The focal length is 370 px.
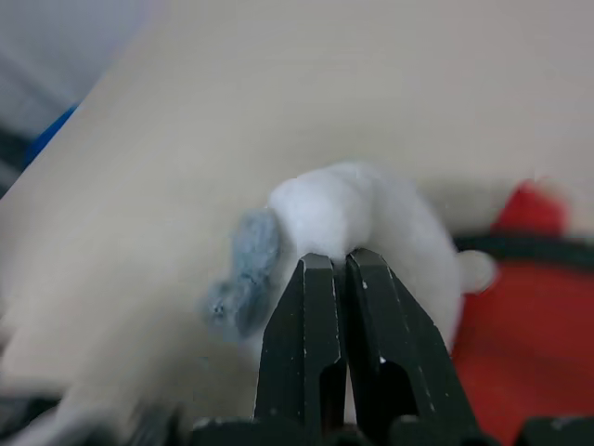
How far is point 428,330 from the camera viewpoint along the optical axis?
67mm

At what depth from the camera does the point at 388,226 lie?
0.109 metres

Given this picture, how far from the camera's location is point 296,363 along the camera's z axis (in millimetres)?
61

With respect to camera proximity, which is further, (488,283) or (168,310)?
(168,310)

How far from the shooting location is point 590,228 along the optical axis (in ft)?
0.425

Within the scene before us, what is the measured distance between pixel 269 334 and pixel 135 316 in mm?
205

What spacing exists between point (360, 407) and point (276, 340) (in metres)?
0.021

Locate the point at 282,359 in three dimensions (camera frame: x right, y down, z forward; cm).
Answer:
(-0.2, 2.3, 6.2)

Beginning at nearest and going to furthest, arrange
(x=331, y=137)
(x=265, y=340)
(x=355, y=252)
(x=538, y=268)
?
(x=265, y=340) → (x=355, y=252) → (x=538, y=268) → (x=331, y=137)

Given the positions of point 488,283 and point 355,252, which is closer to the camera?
point 355,252

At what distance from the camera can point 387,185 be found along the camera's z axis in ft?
0.370

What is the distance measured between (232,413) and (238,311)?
97mm

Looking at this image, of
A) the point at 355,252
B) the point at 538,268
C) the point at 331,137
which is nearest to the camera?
the point at 355,252

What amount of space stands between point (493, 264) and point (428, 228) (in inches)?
1.68

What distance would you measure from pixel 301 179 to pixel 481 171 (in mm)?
94

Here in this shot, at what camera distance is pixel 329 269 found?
0.082 metres

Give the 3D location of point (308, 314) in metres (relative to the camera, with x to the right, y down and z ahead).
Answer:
(0.003, 0.017, 0.068)

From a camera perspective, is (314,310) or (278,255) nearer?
(314,310)

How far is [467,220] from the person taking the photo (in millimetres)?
152

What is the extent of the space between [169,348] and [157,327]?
2.0 centimetres

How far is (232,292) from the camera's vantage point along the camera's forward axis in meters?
0.103

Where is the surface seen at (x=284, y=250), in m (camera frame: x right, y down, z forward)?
(-0.002, 0.008, 0.103)

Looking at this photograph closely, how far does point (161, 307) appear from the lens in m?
0.233
